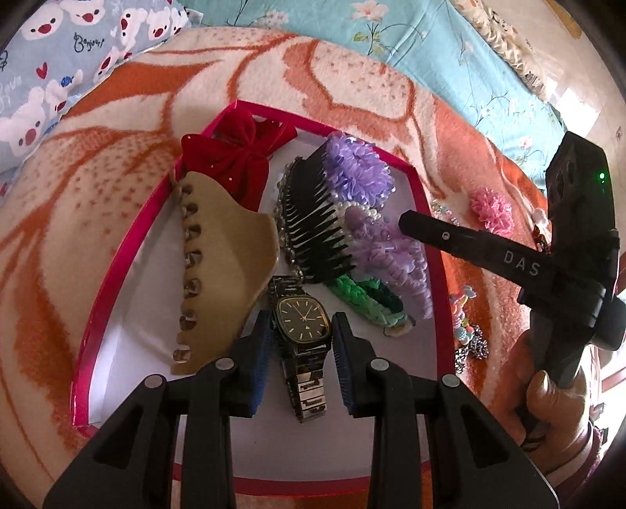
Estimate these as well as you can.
<question>Measured from the camera, is the spot at pixel column 173, row 89 farther than the spot at pixel column 103, row 186?</question>
<answer>yes</answer>
<question>Tell me how much more distant the spot at pixel column 285, row 188 is than the spot at pixel column 170, row 280. (Unit: metres)</question>
<answer>0.054 m</answer>
<question>what depth is the spot at pixel column 255, row 188 at
(Unit: metres)</question>
<answer>0.155 m</answer>
<question>The spot at pixel column 475, row 347 is it farther from camera than the spot at pixel column 450, row 323?</question>
<answer>yes</answer>
<question>need distance the spot at pixel column 475, row 347 to the spot at pixel column 285, row 188
(Unit: metres)</question>
<answer>0.245 m</answer>
<question>Determine the distance from the spot at pixel column 173, row 89 to the spot at pixel column 170, row 280. (Unit: metres)</question>
<answer>0.257 m</answer>
